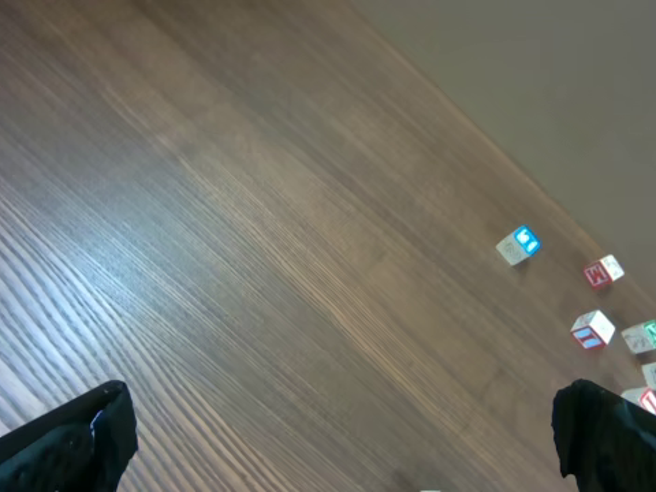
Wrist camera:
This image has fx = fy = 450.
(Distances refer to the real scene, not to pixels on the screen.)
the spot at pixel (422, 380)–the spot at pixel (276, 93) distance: 34.2 centimeters
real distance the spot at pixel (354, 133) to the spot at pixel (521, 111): 23.0 centimeters
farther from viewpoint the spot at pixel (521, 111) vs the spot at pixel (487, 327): The spot at pixel (521, 111)
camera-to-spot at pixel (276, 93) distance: 50.1 centimeters
